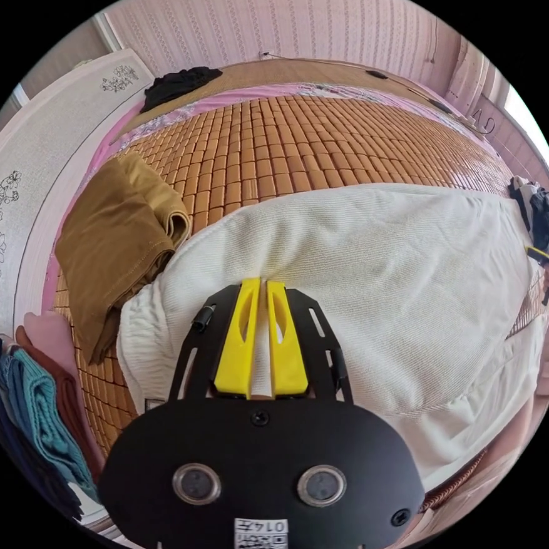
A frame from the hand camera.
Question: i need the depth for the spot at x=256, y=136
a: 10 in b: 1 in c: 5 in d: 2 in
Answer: a

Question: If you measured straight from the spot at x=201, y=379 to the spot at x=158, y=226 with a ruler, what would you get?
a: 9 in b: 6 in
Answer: b

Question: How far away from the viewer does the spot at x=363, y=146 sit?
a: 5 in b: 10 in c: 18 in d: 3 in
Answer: b

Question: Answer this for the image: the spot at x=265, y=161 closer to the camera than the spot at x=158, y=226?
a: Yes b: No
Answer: b

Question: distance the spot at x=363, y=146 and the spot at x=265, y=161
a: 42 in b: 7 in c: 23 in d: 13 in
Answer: b

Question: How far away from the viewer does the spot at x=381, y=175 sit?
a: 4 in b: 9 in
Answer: b

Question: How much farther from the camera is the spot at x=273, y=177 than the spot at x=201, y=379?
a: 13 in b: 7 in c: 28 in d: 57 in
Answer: b

